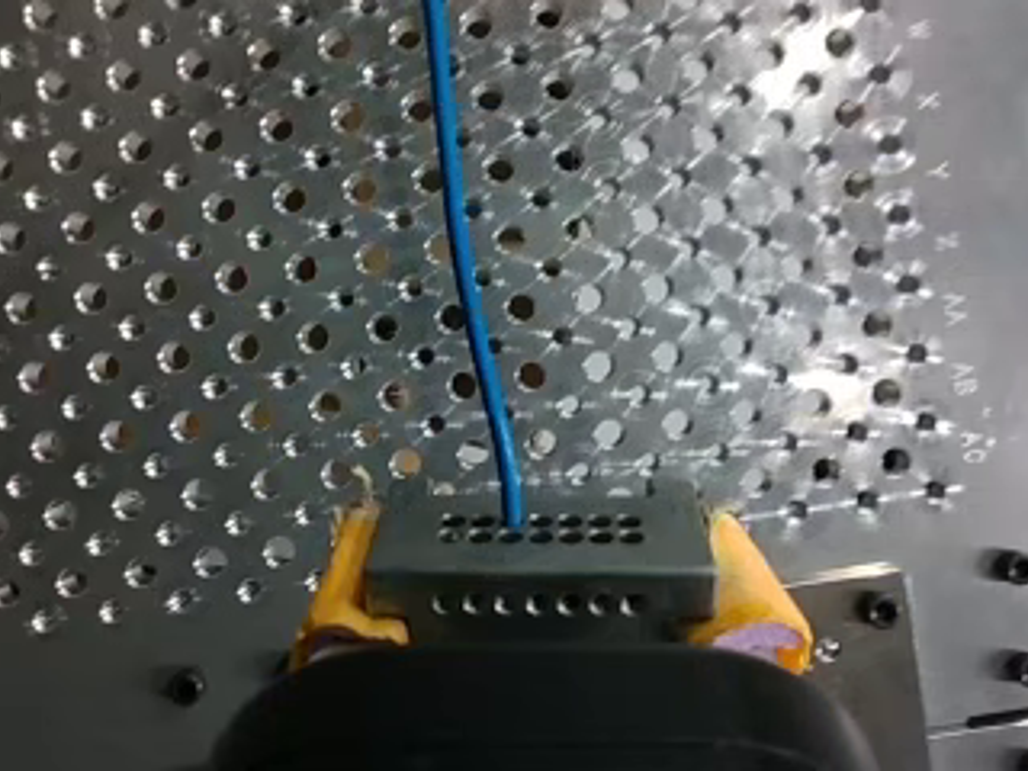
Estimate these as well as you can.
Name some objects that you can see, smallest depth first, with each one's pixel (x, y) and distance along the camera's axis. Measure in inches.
black screw: [881, 611]; 10.9 in
black screw: [184, 685]; 11.1 in

